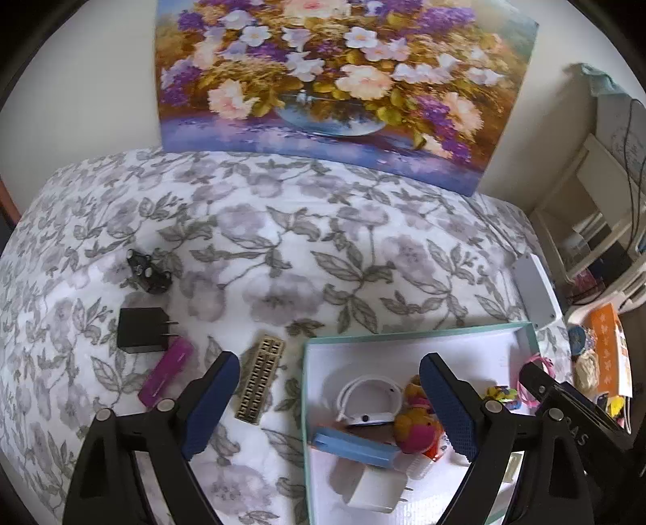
**the spot at pixel x=329, y=304 or the spot at pixel x=264, y=399 nearer to camera**
the spot at pixel x=264, y=399

**Where along the depth axis is the spot at pixel x=269, y=114, counting from the camera (centimeters)?**
approx. 30.9cm

**Farther one, the spot at pixel x=513, y=216 or the spot at pixel x=248, y=281?**
the spot at pixel x=513, y=216

**Say which is nearer to the lens: the spot at pixel x=158, y=299 or the spot at pixel x=411, y=131.**
the spot at pixel x=158, y=299

**Please estimate how far the spot at pixel x=269, y=114 lies from the spot at pixel x=513, y=216. (in centimeters)**
approx. 50.0cm

**How far is the spot at pixel x=248, y=281 away from the spot at pixel x=411, y=131 (centimeters)?**
approx. 31.9cm

